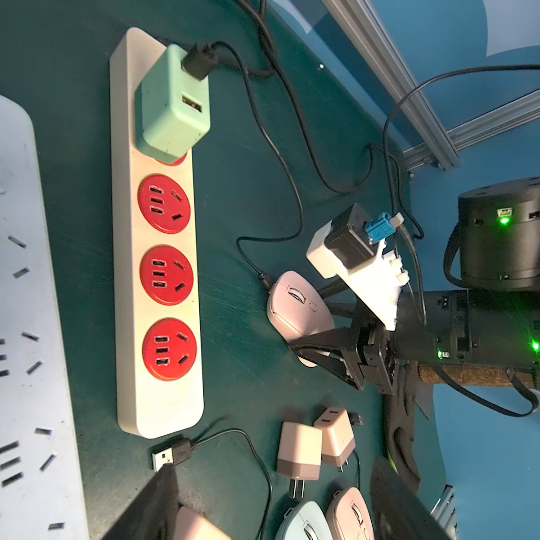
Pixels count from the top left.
finger-to-mouse at (296, 310) gap (centimetres):
20.8
gap fingertips the green charger (centimetres):
16.3
gripper nearer the beige power strip at (159, 351) vs the small plug at (200, 60):
beige power strip
